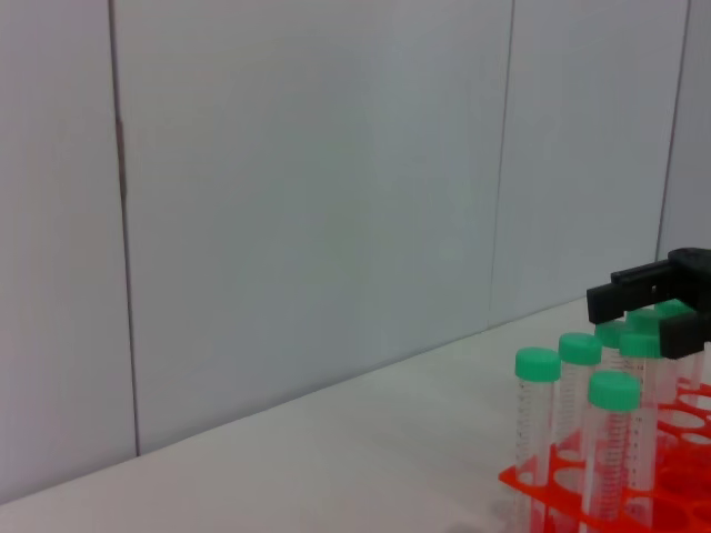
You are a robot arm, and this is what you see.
depth to the point at column 538, row 420 (millimeters) ... 325
the point at column 487, row 148 vs the point at column 220, row 205 depth delta (millimeters) ... 174
the point at column 346, row 469 depth from viewpoint (millimeters) ... 443
measured depth of the point at column 157, row 245 (millimeters) ... 439
